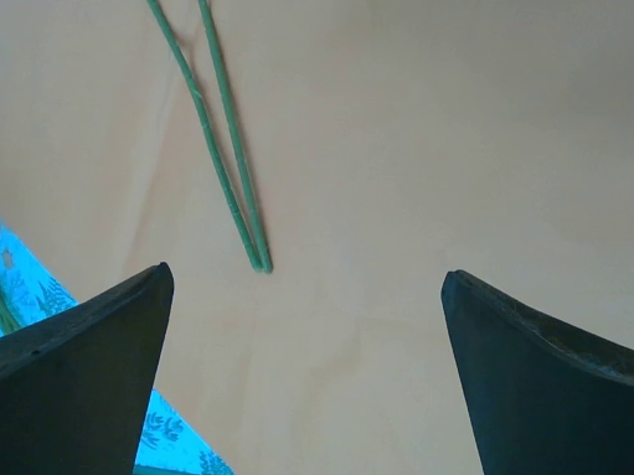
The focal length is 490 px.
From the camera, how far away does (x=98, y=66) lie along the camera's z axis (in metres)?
0.329

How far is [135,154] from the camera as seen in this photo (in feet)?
1.091

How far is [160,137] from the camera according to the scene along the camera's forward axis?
0.315m

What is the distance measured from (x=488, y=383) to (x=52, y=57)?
0.376 m

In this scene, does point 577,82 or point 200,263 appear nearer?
point 577,82

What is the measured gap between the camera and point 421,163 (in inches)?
9.11

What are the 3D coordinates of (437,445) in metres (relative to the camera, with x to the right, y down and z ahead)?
(0.065, 0.113, 0.270)

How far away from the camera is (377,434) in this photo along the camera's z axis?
28.9 centimetres

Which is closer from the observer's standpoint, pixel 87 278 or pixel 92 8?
pixel 92 8

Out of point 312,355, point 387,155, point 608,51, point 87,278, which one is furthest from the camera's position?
point 87,278

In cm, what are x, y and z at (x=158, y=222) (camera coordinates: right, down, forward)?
(-11.1, -1.1, 33.9)

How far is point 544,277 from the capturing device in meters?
0.217

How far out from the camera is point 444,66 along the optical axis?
0.701ft

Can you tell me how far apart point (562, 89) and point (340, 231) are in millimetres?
125

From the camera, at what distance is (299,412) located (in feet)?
1.041

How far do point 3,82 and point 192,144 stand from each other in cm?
21.9

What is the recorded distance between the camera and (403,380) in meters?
0.270

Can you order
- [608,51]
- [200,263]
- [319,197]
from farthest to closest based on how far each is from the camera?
[200,263]
[319,197]
[608,51]

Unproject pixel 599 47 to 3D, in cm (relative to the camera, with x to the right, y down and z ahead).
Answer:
(10.8, -7.2, 18.3)

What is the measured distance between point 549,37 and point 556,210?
7.0 cm

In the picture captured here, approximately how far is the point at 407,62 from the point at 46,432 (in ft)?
0.656

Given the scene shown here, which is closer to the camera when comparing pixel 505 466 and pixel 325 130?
pixel 505 466

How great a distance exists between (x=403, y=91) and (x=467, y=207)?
0.203 feet
